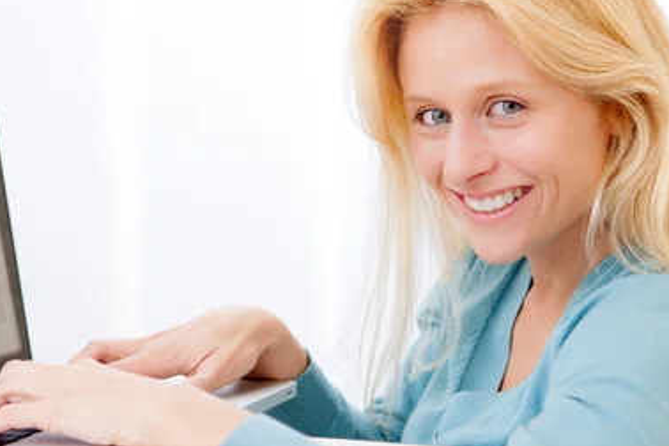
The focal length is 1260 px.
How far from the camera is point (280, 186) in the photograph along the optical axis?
3.50 m

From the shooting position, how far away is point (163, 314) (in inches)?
142

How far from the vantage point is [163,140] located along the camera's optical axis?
3.55 m

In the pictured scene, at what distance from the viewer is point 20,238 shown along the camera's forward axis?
363 cm

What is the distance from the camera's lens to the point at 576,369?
37.3 inches

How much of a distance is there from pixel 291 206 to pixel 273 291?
243 mm

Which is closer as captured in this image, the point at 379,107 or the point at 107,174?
the point at 379,107

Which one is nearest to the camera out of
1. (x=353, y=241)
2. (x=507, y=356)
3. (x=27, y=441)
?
(x=27, y=441)

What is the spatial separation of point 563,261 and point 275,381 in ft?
1.16

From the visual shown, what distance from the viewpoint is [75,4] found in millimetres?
3578

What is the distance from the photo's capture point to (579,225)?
130 centimetres

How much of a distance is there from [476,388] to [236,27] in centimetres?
227

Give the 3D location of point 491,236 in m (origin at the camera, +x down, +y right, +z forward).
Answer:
(0.01, 0.15, 1.26)

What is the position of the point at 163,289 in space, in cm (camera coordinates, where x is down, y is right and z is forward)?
(19, -49, 360)

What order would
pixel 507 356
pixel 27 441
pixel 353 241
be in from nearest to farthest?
pixel 27 441 → pixel 507 356 → pixel 353 241

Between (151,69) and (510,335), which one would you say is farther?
(151,69)

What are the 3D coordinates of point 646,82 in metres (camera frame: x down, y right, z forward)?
(-0.13, 0.29, 1.19)

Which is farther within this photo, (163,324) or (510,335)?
(163,324)

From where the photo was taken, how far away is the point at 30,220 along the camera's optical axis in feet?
11.8

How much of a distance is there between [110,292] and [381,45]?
7.95 ft

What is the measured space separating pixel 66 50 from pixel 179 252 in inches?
26.2

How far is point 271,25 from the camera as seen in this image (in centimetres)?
348

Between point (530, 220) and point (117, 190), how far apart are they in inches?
99.1
